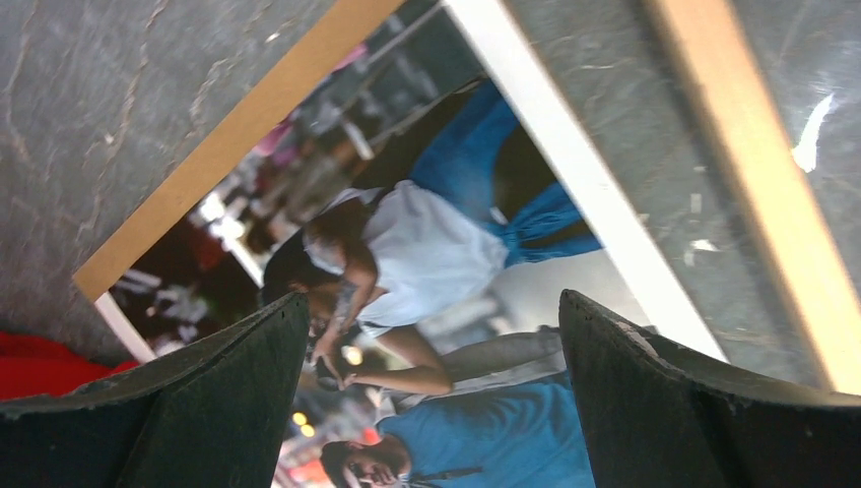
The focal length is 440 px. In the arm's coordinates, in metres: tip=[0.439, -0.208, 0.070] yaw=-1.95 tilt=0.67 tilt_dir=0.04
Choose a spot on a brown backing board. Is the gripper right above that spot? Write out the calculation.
Brown backing board: at (249, 127)
Going straight down, the gripper lands at: (467, 256)
Error right in the image ≈ -0.107 m
Error up in the image ≈ 0.055 m
Image right, in the arm's axes = (cos(yaw), sin(yaw)) = (cos(-1.95), sin(-1.95)) = (-0.370, -0.929)
Image up, in the arm's axes = (-sin(yaw), cos(yaw)) = (0.929, -0.370)
Move = error right × image right + error up × image up = -0.107 × (-0.370, -0.929) + 0.055 × (0.929, -0.370) = (0.091, 0.079) m
Goal = tip + move = (0.439, -0.208) + (0.091, 0.079) = (0.530, -0.129) m
Distance to move = √(0.091² + 0.079²) = 0.121 m
Lined up (within 0.02 m)? 0.121 ≥ 0.02, so no
